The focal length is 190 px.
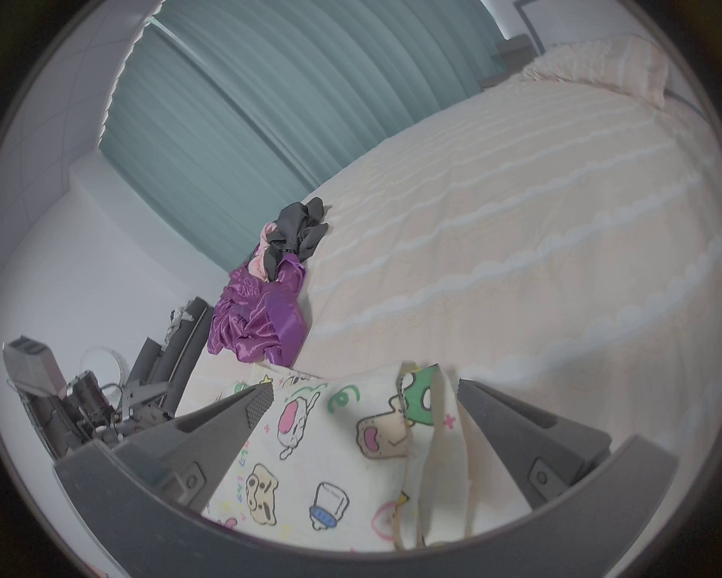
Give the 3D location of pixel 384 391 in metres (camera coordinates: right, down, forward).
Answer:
(0.013, 0.055, 0.097)

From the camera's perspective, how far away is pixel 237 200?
145.2cm

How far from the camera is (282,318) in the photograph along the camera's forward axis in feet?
0.747

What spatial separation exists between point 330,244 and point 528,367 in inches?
13.70

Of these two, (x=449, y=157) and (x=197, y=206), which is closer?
(x=449, y=157)

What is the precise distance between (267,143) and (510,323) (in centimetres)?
165.5

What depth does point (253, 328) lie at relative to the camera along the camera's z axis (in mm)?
285

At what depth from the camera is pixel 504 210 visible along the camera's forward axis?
15.7 cm

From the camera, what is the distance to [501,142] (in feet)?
0.754

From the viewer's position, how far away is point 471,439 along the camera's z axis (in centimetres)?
8.2

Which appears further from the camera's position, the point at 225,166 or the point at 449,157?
the point at 225,166

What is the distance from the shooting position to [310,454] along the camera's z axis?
0.098m

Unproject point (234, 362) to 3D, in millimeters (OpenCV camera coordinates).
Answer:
(-251, 146, 334)

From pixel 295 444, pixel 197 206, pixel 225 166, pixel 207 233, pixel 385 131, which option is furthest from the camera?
pixel 207 233

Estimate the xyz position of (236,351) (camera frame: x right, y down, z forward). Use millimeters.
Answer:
(-206, 103, 284)

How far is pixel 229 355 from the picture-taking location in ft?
1.230

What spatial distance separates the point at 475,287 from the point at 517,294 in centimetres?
3.2

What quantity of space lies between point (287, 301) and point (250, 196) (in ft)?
5.435

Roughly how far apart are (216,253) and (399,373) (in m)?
2.466

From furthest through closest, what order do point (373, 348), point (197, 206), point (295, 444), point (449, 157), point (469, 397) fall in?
point (197, 206)
point (449, 157)
point (373, 348)
point (295, 444)
point (469, 397)

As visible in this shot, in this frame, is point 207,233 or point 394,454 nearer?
point 394,454

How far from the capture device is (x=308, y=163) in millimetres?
1231

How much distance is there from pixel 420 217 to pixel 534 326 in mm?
186
